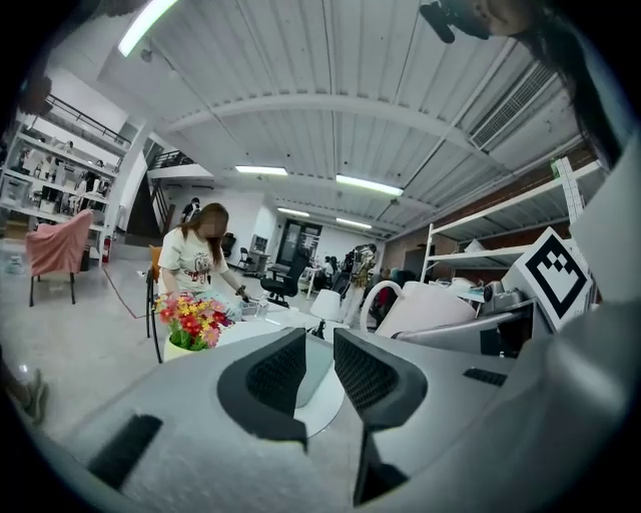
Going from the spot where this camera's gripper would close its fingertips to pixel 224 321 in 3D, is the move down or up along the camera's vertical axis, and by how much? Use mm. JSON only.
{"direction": "down", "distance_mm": 89}

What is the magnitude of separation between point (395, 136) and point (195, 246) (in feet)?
8.66

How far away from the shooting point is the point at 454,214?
7.893 ft

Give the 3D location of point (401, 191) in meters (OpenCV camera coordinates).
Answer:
(1.430, -1.135, 2.398)

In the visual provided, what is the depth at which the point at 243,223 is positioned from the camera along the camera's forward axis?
4.65 metres

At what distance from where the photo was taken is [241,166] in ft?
8.99

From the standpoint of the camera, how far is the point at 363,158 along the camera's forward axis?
2.40 meters

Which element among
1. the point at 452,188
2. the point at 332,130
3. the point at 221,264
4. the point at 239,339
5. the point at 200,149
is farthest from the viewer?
the point at 200,149

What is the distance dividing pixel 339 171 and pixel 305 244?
2.71m

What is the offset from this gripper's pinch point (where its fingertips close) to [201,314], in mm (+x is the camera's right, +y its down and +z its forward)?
(-248, 65, 138)

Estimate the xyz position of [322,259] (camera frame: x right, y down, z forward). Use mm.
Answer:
(40, 122, 5098)

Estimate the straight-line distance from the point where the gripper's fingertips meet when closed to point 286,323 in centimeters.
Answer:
117.8

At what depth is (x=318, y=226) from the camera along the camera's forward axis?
204.63 inches

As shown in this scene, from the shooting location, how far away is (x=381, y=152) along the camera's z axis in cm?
211.9

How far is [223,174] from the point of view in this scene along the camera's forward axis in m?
3.77

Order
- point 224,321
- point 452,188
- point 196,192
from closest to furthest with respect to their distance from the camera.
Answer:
point 224,321 → point 452,188 → point 196,192

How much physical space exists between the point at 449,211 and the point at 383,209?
1930 mm

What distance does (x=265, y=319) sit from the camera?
3.641 ft

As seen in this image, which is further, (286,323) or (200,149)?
(200,149)

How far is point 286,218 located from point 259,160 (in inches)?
95.43

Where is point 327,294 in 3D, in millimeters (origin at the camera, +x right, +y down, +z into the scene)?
(44, 276, 1055)

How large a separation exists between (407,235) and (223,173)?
237.24 inches

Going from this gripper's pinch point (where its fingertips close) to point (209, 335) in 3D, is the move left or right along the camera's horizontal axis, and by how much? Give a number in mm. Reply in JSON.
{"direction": "left", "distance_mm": 211}

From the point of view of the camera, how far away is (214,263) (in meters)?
1.03

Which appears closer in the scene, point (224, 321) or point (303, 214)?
point (224, 321)

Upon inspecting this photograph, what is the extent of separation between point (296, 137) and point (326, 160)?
745mm

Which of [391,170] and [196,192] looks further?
[196,192]
